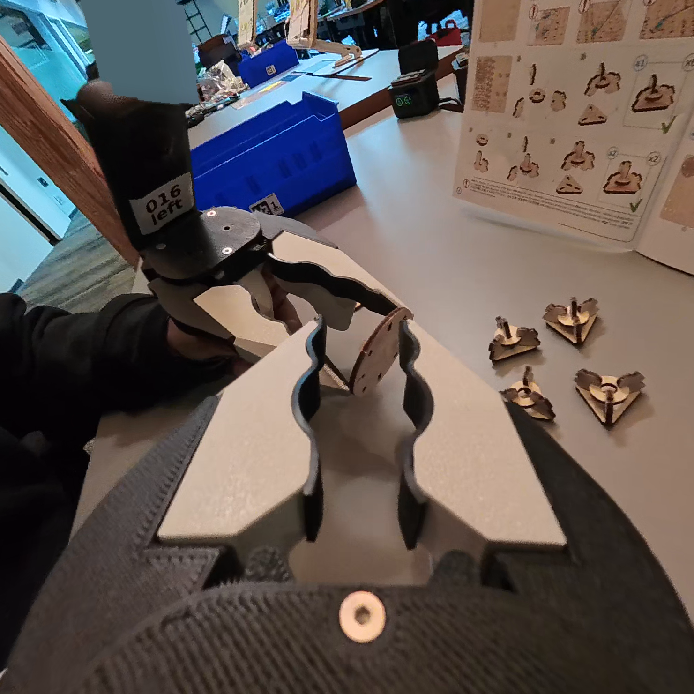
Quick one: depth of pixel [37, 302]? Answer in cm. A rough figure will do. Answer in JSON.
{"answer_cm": 347}

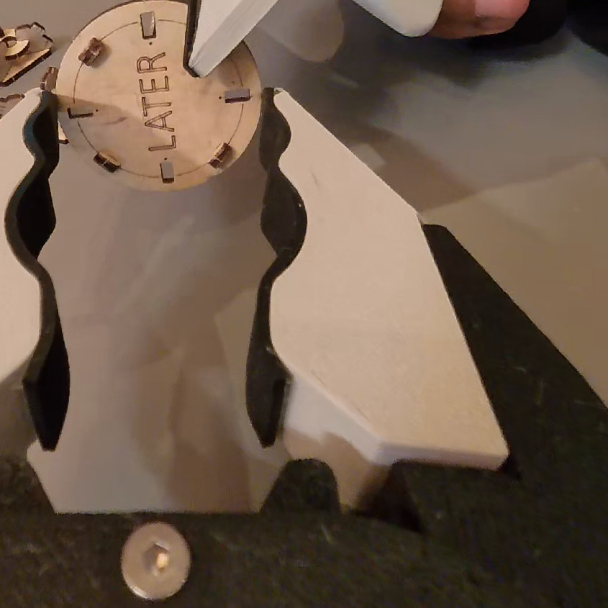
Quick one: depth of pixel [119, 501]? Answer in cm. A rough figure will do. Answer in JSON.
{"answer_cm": 16}

